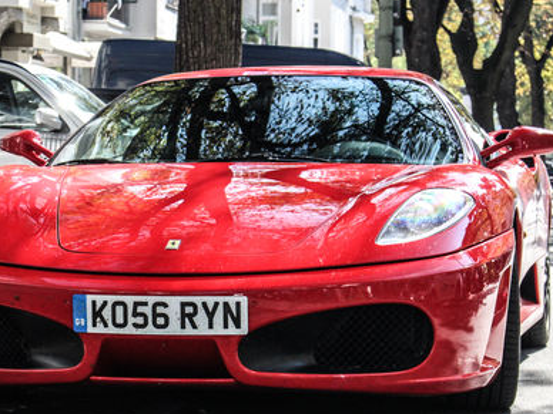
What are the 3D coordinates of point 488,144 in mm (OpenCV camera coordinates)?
(1008, -298, 6843)

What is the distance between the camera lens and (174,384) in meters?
4.79

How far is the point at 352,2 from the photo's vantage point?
77.2m

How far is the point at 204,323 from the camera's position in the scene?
4678 mm

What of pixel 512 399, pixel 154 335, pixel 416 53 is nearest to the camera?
pixel 154 335

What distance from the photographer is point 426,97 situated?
6224mm

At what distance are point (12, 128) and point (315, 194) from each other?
26.8ft

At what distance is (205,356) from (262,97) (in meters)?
1.76

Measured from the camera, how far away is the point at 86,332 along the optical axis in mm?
4749

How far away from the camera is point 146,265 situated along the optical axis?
4789 millimetres

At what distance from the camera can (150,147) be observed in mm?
5910

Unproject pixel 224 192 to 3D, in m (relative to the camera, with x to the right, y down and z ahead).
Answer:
(-0.19, -0.05, 5.18)

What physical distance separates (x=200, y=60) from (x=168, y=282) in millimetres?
6179

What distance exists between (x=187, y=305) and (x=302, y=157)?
4.01 feet

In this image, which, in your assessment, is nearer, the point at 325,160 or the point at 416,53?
the point at 325,160

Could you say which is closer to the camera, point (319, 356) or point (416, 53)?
point (319, 356)

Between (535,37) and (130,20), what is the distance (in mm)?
13623

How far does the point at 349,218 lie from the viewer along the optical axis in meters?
4.92

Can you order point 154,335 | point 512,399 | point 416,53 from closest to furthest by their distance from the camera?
point 154,335 → point 512,399 → point 416,53

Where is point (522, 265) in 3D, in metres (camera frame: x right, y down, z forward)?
(1.04, 0.25, 6.07)

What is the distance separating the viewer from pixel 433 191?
512cm

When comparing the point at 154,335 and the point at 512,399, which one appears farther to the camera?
the point at 512,399

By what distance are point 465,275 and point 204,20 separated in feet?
20.2
